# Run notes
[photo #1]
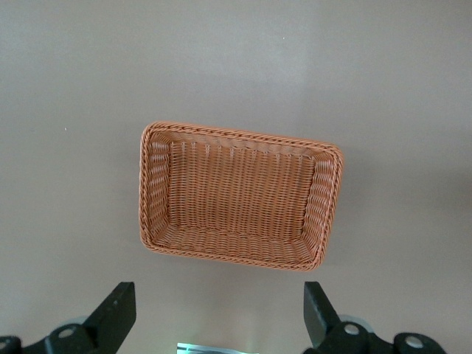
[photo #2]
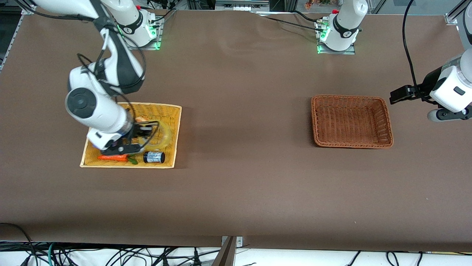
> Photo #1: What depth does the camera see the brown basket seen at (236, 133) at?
47.1 centimeters.
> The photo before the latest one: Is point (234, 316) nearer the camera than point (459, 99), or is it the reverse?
Point (459, 99).
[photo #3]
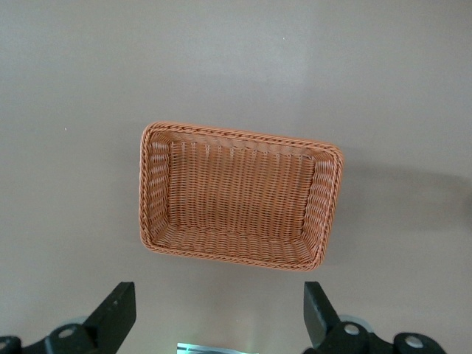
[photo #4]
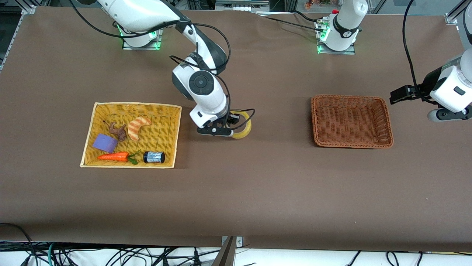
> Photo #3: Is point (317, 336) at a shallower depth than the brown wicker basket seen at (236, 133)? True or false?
True.
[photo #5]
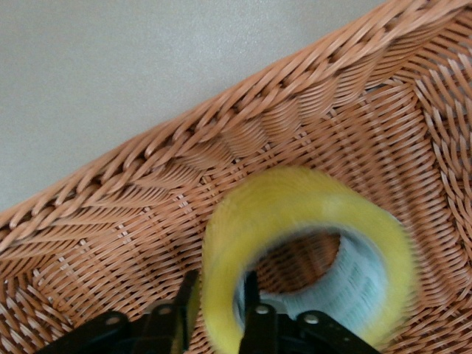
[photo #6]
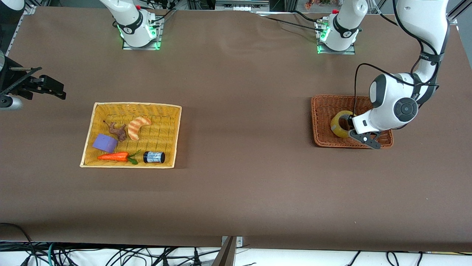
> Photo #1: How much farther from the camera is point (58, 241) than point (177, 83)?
9.6 centimeters.
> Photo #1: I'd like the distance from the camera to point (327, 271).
60.2 centimeters.
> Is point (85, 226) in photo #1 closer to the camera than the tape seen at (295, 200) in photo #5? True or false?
False.
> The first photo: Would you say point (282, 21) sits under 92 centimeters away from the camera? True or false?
True.
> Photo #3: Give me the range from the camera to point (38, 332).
67.7 centimeters.
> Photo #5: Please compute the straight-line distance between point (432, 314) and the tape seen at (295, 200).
17.0 centimeters.
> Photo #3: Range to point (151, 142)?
49.0 centimeters.
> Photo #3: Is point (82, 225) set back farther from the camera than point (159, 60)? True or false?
True.
